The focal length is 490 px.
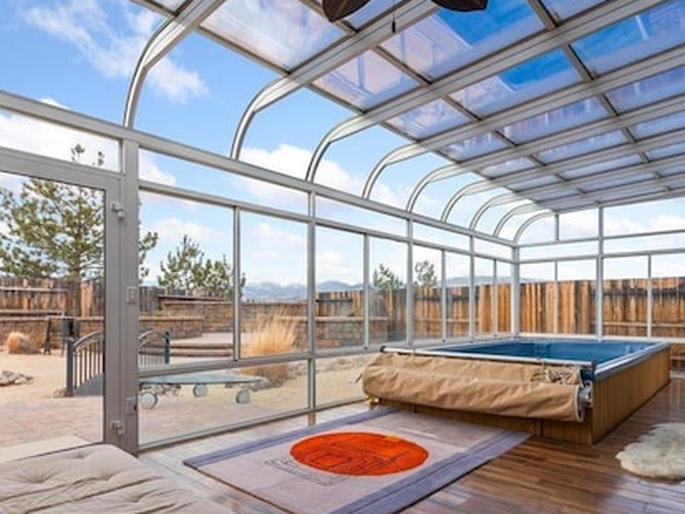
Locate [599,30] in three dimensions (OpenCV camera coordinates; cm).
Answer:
(195, -171, 365)

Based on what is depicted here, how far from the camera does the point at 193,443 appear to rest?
14.1 ft

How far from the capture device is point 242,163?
202 inches

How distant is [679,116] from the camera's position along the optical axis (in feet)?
17.8

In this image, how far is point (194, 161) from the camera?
15.7ft

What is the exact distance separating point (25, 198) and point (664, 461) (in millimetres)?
5086

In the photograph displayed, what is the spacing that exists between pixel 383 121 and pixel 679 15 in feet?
8.94

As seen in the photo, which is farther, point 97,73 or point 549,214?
point 549,214

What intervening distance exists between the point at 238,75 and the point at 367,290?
10.5 feet

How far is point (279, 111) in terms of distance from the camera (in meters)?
5.07

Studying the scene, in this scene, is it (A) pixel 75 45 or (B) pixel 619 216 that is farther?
(B) pixel 619 216

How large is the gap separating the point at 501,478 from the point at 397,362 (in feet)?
7.46

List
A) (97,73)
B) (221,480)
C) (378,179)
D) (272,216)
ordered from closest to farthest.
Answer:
(221,480), (97,73), (272,216), (378,179)

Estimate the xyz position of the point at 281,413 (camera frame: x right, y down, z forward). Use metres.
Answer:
(-0.63, 1.66, 5.21)

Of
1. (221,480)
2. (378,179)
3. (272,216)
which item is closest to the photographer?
(221,480)

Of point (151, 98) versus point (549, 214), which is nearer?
point (151, 98)

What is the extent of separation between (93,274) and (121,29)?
1900 millimetres

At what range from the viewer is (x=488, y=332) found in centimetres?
930

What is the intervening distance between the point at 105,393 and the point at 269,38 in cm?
313

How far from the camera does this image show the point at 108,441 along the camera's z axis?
402cm

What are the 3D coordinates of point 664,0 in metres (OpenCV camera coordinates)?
(2.18, -1.73, 3.24)

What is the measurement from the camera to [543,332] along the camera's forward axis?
379 inches

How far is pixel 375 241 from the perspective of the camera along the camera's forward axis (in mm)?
6814
